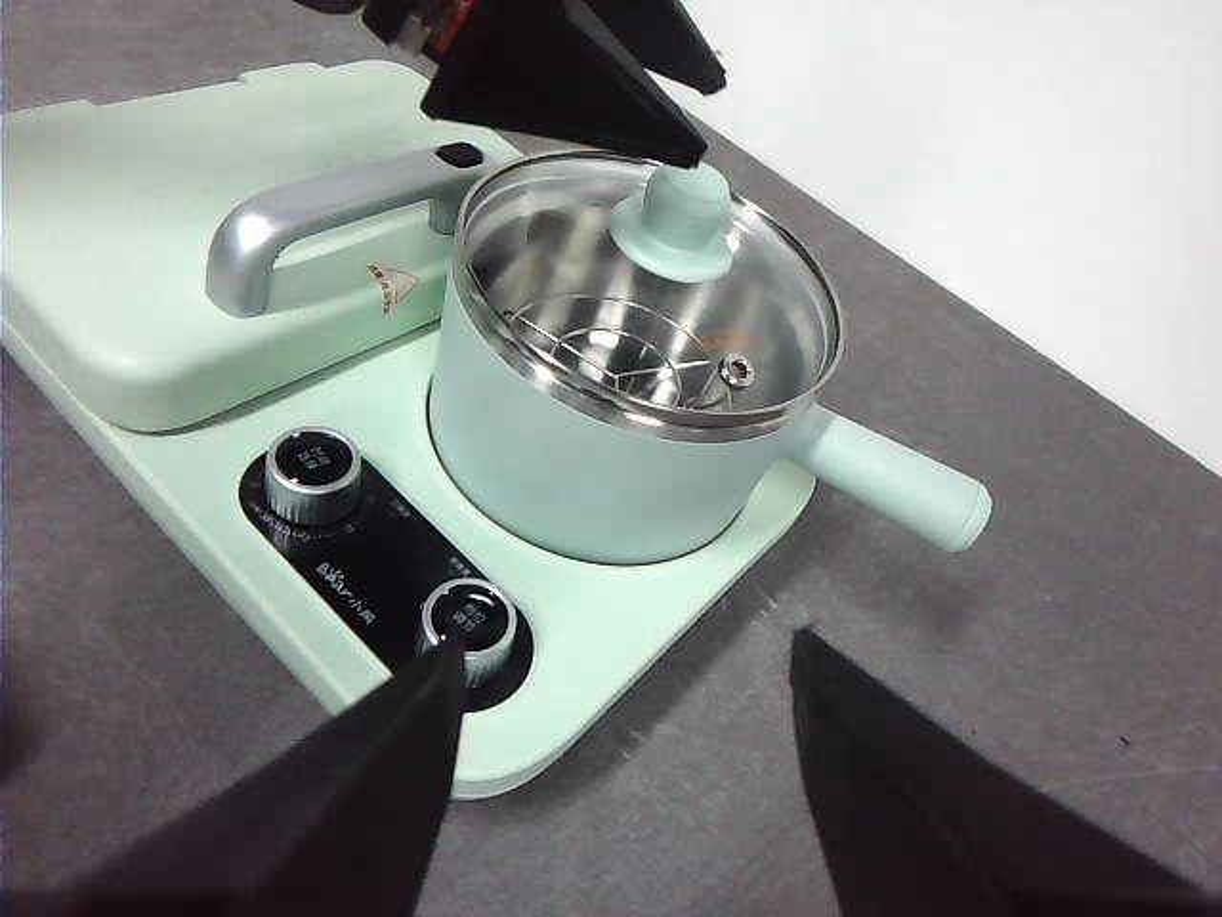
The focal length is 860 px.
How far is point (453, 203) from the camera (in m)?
0.388
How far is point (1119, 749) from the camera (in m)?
0.439
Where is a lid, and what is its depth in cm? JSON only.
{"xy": [625, 281], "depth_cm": 33.5}
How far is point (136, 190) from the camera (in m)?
0.361
